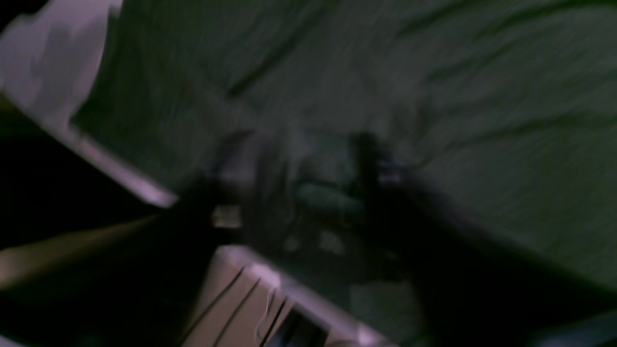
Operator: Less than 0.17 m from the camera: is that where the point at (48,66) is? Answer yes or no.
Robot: no
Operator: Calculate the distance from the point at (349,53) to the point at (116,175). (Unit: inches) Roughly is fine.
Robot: It's about 11 in.
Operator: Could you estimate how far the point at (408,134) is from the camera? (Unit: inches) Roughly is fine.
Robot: About 8 in from the camera.
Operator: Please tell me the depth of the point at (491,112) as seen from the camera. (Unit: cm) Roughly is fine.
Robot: It's roughly 20 cm from the lens.
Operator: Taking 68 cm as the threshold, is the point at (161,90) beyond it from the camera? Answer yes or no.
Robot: no
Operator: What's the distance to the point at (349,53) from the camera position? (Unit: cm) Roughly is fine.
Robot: Around 22 cm.
